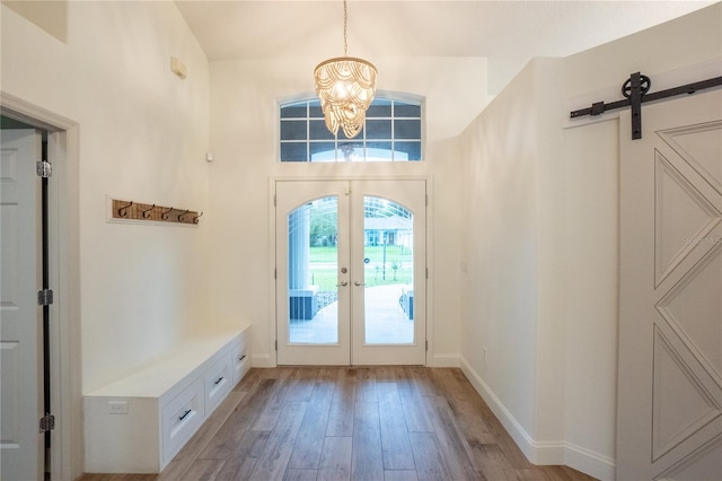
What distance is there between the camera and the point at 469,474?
2.01 meters

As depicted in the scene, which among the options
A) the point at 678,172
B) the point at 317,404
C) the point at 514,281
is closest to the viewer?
the point at 678,172

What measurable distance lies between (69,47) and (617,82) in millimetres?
3300

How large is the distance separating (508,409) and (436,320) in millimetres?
1315

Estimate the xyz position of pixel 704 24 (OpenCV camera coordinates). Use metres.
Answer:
(1.75, -1.10, 1.62)

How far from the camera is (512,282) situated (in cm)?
247

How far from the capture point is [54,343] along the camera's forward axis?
1928mm

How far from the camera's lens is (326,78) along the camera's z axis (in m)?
2.29

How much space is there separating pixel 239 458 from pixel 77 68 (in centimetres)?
272

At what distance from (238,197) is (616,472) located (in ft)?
13.0

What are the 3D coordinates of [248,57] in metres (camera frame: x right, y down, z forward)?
(-1.30, -2.13, 3.70)

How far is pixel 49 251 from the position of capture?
194cm

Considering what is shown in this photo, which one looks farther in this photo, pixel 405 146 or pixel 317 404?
pixel 405 146

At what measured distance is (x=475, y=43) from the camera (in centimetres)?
346

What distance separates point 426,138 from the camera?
12.2 ft

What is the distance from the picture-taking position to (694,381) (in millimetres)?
1658

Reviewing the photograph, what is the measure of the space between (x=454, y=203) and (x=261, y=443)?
9.74 ft

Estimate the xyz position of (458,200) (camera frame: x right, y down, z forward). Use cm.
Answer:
(114, -47, 372)

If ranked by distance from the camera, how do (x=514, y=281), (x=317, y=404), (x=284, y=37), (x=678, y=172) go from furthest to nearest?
(x=284, y=37)
(x=317, y=404)
(x=514, y=281)
(x=678, y=172)

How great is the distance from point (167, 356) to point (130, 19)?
270 centimetres

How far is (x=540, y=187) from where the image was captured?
2.12 metres

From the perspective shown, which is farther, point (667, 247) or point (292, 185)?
point (292, 185)
